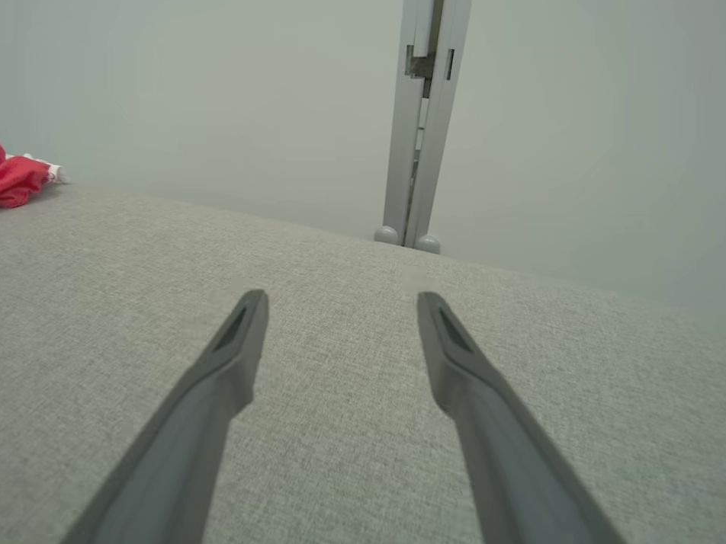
**Question:** Are the camera and the spot at column 248, row 491 separated by more than 90 millimetres?
1: No
2: Yes
**Answer:** 2

**Question:** how far apart the spot at column 635, row 448 and the spot at column 660, row 86
1: 460 millimetres
2: 289 millimetres
3: 1166 millimetres
4: 732 millimetres
**Answer:** 1

**Question:** Say how far the spot at column 498, row 174 is from the spot at column 248, row 491.
1: 857 millimetres
2: 521 millimetres
**Answer:** 2

**Question:** How far is the spot at column 277, row 395 located from the spot at column 195, row 65?
1: 213 millimetres
2: 126 millimetres
3: 360 millimetres
4: 609 millimetres
**Answer:** 4

**Question:** Estimate the distance from the camera to the spot at column 635, row 448.
1: 262 millimetres
2: 599 millimetres
3: 173 millimetres
4: 396 millimetres
**Answer:** 3

**Question:** Would you say the spot at column 277, row 395 sits under 70 millimetres away from the camera?
1: No
2: Yes
**Answer:** 1

**Question:** Given the spot at column 277, row 270 and the spot at column 195, row 65, return the one closer to the camera.
1: the spot at column 195, row 65
2: the spot at column 277, row 270
**Answer:** 2

**Question:** From the camera, how far is the spot at column 498, row 174?
1: 550 millimetres
2: 277 millimetres
**Answer:** 1

